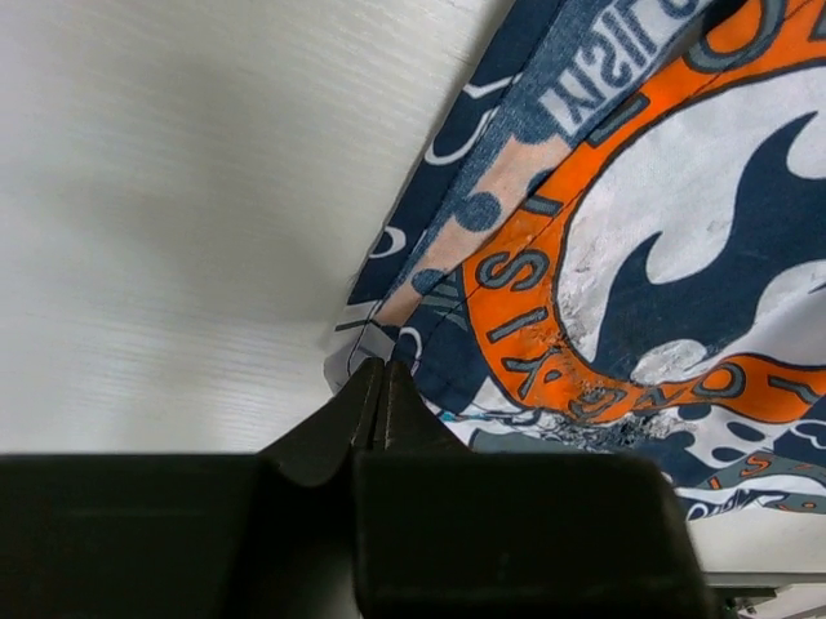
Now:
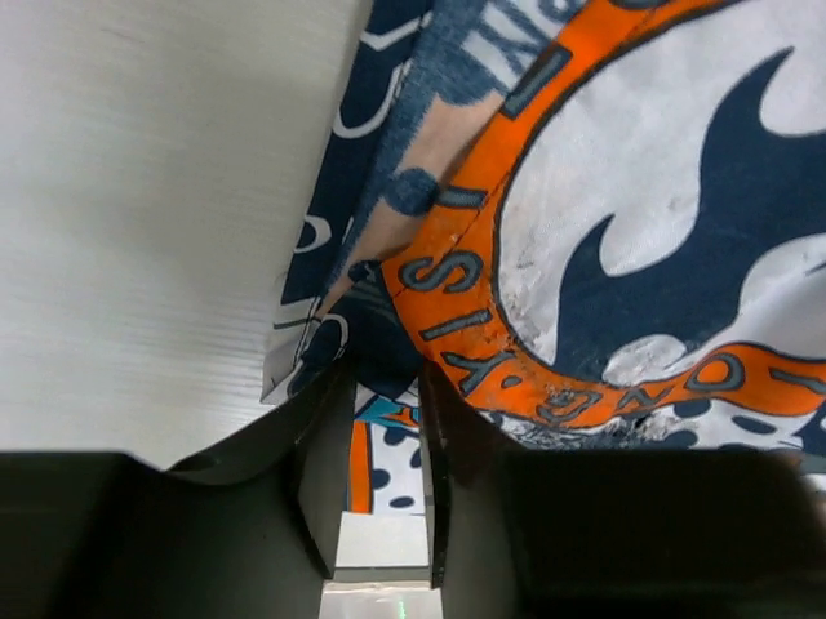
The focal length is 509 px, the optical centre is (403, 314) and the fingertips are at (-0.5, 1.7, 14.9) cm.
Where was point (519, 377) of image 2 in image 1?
[560, 371]
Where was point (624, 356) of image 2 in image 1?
[652, 358]
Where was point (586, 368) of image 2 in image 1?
[619, 367]
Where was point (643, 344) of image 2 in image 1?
[670, 347]
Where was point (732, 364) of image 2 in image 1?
[735, 373]
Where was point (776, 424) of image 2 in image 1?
[764, 432]
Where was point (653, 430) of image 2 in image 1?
[658, 427]
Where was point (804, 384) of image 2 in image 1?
[796, 392]
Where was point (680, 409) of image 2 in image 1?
[684, 411]
